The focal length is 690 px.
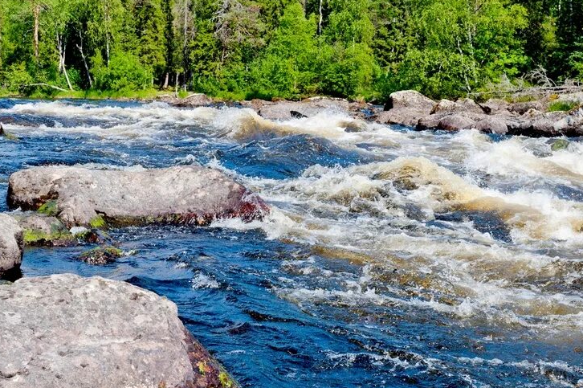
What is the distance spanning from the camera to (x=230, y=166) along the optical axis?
2180 centimetres

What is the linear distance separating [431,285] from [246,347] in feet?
12.0

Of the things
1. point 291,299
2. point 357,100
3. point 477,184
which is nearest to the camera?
point 291,299

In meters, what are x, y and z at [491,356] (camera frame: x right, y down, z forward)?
(2.25, 1.85, 8.26)

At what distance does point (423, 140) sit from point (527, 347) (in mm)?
22403

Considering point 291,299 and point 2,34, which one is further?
point 2,34

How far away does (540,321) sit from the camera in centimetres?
944

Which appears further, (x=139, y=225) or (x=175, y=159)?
(x=175, y=159)

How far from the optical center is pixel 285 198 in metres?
16.7

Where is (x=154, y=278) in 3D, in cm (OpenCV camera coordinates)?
(-208, 128, 1034)

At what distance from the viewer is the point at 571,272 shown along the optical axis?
38.2 feet

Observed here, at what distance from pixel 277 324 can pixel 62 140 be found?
2073 centimetres

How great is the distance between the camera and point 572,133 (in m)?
33.2

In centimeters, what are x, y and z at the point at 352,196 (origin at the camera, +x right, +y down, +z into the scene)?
(139, 5, 1631)

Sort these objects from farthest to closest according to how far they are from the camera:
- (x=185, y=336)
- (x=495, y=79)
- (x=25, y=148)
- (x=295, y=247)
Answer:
(x=495, y=79)
(x=25, y=148)
(x=295, y=247)
(x=185, y=336)

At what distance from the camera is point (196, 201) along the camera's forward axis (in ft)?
46.0

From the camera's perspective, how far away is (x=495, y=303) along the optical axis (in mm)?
10079

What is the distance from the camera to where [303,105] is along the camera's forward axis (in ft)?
154

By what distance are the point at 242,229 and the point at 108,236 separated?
8.78 ft

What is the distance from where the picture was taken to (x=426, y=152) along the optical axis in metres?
26.5

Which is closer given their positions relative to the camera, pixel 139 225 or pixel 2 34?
pixel 139 225

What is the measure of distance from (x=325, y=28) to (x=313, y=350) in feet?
193

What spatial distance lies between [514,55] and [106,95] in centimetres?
3350
